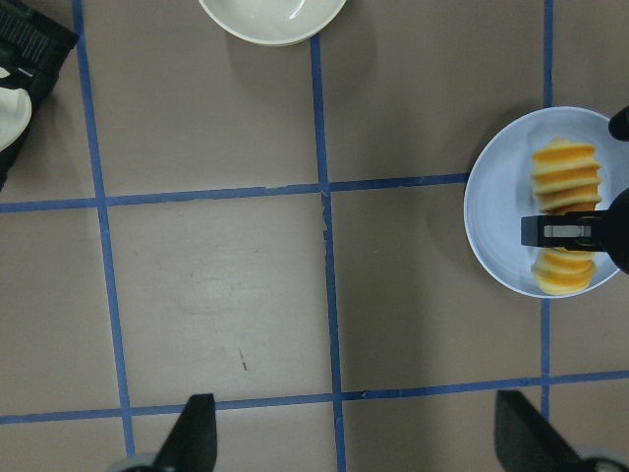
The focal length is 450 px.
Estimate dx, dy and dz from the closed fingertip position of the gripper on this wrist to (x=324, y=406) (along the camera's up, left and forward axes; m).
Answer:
(-0.138, 0.005, 0.359)

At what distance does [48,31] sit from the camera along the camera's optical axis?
0.448 metres

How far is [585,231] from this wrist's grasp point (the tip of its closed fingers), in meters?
0.293

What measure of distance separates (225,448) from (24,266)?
0.301m

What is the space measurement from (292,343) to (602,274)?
343 mm

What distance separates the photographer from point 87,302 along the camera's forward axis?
497mm

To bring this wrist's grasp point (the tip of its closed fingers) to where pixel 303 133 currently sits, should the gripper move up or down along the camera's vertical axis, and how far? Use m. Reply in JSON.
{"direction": "up", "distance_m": 0.166}

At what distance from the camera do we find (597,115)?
1.494 feet

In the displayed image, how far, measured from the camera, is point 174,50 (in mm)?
466

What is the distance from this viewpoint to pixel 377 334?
1.675ft

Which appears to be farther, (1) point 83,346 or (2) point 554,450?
(1) point 83,346

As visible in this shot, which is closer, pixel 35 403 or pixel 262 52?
pixel 262 52

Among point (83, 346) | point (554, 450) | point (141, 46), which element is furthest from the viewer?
point (83, 346)

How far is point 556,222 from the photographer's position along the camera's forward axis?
39.9cm

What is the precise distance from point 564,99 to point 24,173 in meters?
0.578

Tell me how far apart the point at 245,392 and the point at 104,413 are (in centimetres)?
16.1

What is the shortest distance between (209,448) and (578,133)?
0.488 metres

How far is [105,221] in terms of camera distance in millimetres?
487

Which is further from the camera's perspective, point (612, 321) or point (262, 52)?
point (612, 321)

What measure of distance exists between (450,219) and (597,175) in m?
0.146

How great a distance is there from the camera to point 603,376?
0.524m

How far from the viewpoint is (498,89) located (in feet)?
1.573

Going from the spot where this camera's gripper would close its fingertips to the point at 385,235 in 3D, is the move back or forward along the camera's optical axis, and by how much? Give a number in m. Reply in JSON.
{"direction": "forward", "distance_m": 0.336}

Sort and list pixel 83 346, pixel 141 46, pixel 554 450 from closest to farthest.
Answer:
pixel 554 450, pixel 141 46, pixel 83 346

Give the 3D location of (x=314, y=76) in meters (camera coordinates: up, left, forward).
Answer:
(0.165, 0.004, 0.473)

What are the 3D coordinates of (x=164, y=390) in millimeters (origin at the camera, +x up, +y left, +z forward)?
(-176, 174, 513)

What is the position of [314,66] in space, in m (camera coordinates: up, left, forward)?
(0.175, 0.004, 0.471)
